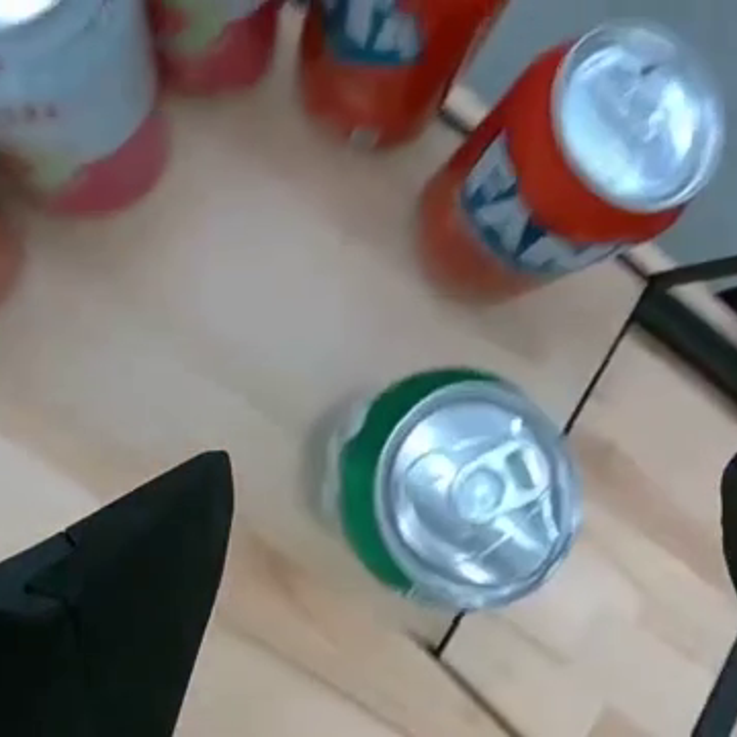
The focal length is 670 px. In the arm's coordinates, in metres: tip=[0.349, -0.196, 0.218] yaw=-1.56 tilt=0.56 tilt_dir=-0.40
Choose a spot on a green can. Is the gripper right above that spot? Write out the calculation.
Green can: at (453, 488)
Spot straight below the gripper: (388, 478)
Offset right in the picture: about 0.018 m
Offset up in the picture: about -0.002 m
Picture right, in the arm's axes = (cos(yaw), sin(yaw)) = (cos(-1.56), sin(-1.56)) = (0.011, -1.000)
Picture up, in the arm's axes = (-sin(yaw), cos(yaw)) = (1.000, 0.011)
Move = offset right * picture right + offset up * picture up = 0.018 * (0.011, -1.000) + (-0.002) * (1.000, 0.011) = (-0.002, -0.018) m
New position = tip + move = (0.349, -0.196) + (-0.002, -0.018) = (0.347, -0.214) m
Distance to move = sqrt((-0.002)^2 + (-0.018)^2) = 0.018 m
Lined up (within 0.02 m)? 0.018 < 0.02, so yes
